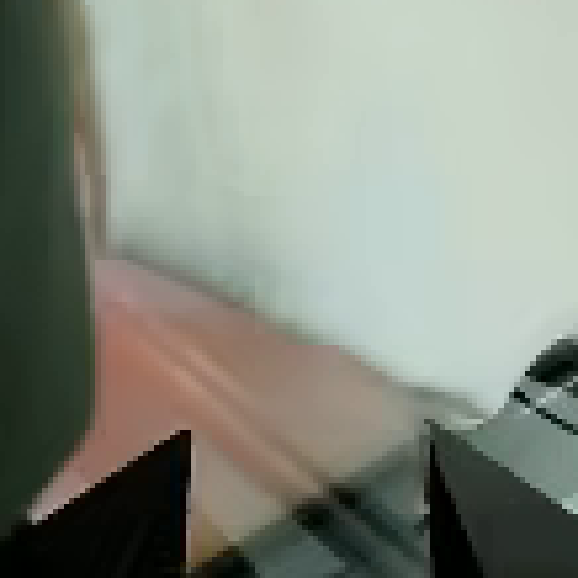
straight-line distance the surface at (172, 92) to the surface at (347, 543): 167 mm.
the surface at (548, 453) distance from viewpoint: 380 mm.
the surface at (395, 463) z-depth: 332 mm.
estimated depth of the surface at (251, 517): 305 mm.
